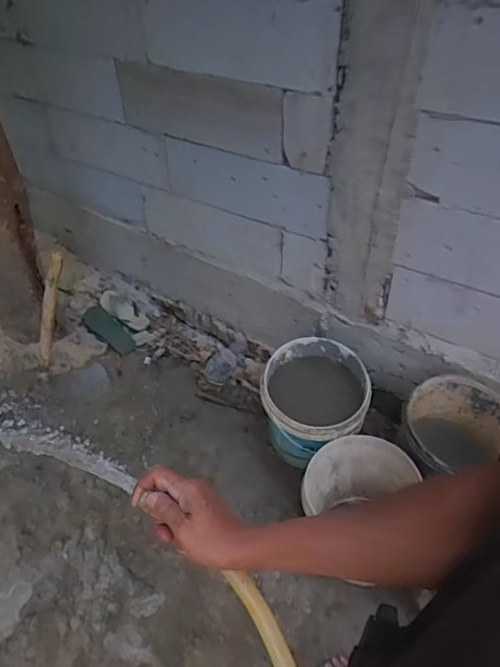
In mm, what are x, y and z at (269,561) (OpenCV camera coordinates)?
(18, 221, 468)

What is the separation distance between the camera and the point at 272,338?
5.733ft

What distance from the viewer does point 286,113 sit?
1196 millimetres

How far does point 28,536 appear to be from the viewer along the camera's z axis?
129.4cm

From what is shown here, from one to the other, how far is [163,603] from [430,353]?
3.332 feet

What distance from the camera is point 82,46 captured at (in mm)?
1404

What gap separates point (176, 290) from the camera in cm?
185.5

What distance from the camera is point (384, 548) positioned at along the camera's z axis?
0.434 metres

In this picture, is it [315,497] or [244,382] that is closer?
[315,497]

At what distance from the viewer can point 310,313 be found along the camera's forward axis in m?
1.565

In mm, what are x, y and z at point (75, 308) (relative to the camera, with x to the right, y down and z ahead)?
(-706, -99, 1956)

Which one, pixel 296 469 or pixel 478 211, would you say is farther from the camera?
pixel 296 469

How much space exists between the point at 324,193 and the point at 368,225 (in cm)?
14.5

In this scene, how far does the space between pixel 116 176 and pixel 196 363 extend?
72.3cm

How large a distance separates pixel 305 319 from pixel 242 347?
1.144ft

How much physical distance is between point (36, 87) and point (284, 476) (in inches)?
59.10

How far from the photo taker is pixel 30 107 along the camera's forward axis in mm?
1675

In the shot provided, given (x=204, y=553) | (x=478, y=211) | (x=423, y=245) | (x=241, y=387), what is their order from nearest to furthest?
(x=204, y=553) < (x=478, y=211) < (x=423, y=245) < (x=241, y=387)

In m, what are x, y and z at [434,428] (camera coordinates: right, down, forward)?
(0.547, 0.280, 1.435)

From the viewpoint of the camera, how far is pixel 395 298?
137.3 centimetres

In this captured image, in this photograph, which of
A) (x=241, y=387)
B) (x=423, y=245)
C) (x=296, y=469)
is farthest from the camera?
(x=241, y=387)

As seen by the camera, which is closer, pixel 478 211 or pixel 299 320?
pixel 478 211

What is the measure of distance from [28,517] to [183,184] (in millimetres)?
1088
